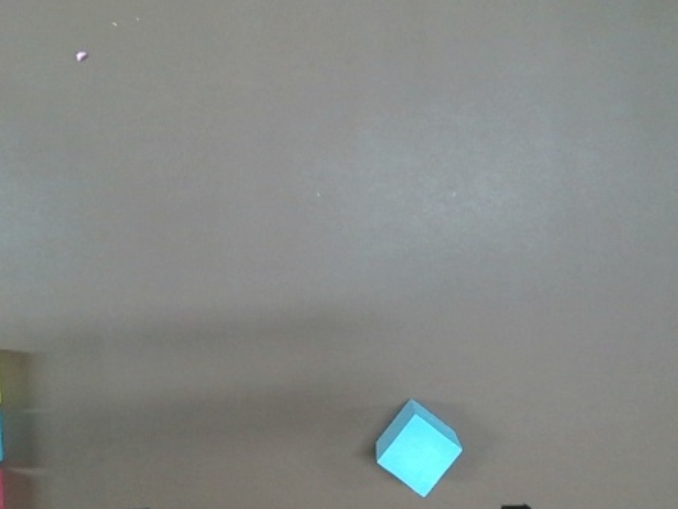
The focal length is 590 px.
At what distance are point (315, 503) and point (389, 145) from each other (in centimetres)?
38.3

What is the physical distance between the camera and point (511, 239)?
595 mm

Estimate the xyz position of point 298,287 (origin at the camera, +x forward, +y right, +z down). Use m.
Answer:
(0.606, -0.041, 0.035)

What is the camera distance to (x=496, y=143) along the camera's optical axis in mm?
593

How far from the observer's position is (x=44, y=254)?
0.616 meters

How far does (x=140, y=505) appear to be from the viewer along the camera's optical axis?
0.619 m

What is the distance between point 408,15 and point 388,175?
0.515ft

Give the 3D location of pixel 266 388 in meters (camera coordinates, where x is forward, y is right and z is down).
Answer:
(0.609, -0.075, 0.140)

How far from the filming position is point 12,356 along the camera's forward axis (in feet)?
2.038

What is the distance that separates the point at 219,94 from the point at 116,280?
8.48 inches

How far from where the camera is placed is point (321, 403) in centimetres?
60.7

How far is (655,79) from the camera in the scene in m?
0.584

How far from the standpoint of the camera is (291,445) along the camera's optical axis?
2.000ft

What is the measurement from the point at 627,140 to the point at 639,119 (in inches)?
0.95

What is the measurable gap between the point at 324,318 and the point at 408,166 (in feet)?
0.577

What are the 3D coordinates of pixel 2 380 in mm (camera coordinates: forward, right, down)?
(622, -353, 133)

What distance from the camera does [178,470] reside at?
0.616 metres

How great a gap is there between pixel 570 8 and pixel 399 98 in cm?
19.1
